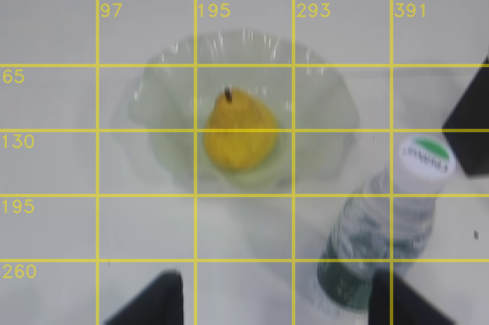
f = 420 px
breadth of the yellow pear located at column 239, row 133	68 millimetres.
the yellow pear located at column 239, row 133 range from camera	374 millimetres.
